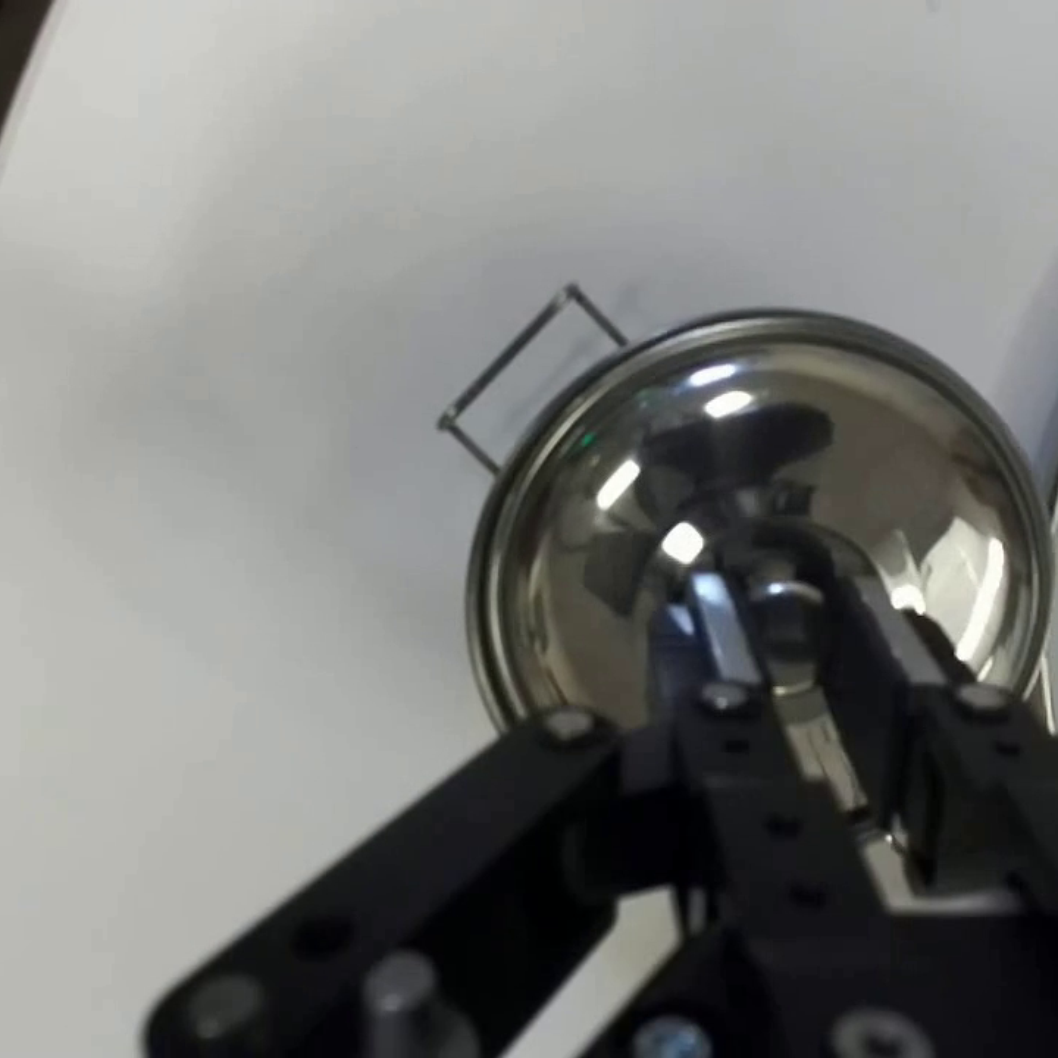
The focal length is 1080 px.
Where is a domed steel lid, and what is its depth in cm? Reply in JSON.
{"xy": [764, 420], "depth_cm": 18.3}
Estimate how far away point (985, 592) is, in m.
0.192
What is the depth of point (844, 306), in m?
0.214
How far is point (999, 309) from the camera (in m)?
0.215
